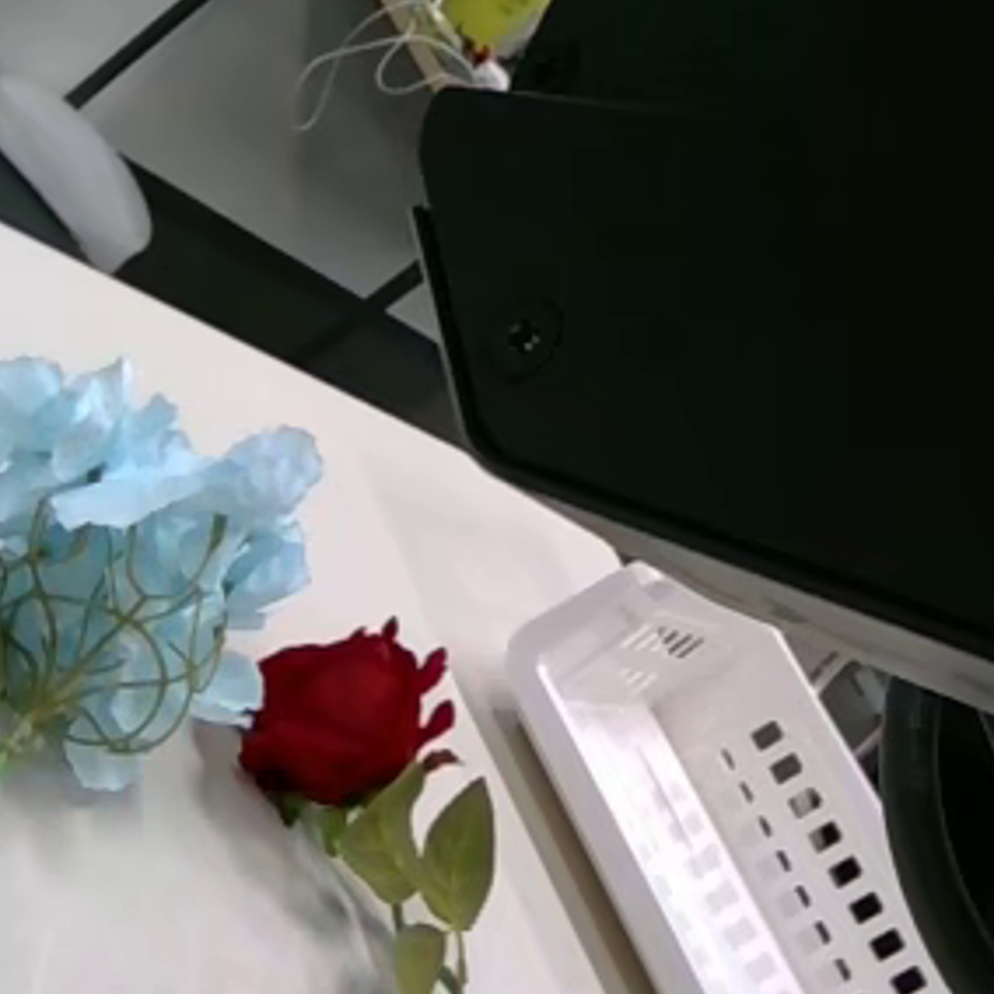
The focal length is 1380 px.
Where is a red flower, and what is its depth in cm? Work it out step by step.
Location: (355, 715)
Edge pixels: (242, 746), (421, 699)
Apparent size = sqrt((421 - 242)^2 + (746 - 699)^2) = 185 px
True size: about 6.9 cm
Distance = focal length * true size / apparent size = 1380 * 6.9 / 185 = 51.5 cm
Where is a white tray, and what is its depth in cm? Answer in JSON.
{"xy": [722, 817], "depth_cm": 92.7}
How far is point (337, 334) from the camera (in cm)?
212.2
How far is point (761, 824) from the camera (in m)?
0.920
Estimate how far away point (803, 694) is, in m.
0.935
